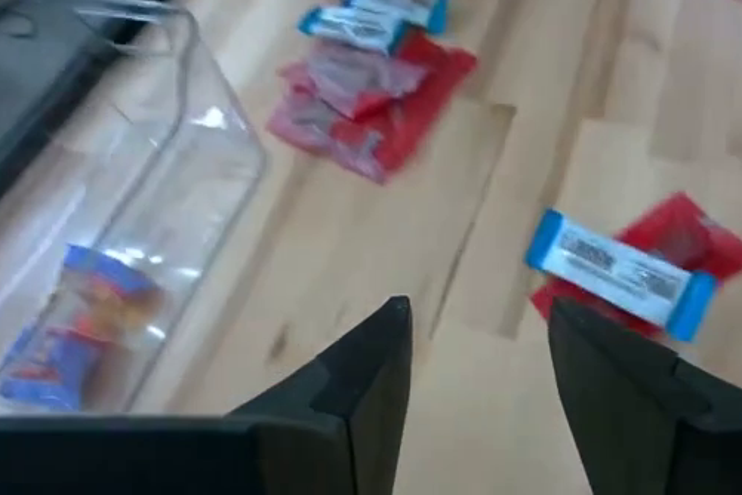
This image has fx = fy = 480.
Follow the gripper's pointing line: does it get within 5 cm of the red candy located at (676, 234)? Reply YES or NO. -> NO
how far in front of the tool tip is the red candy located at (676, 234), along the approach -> 5.8 in ahead.
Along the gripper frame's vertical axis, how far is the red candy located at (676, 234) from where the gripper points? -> The gripper should go 1.4 in down.
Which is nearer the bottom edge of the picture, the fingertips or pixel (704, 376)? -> Pixel (704, 376) is closer to the bottom edge than the fingertips.
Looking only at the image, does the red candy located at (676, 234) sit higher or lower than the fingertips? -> In the image, the red candy located at (676, 234) appears higher than the fingertips.
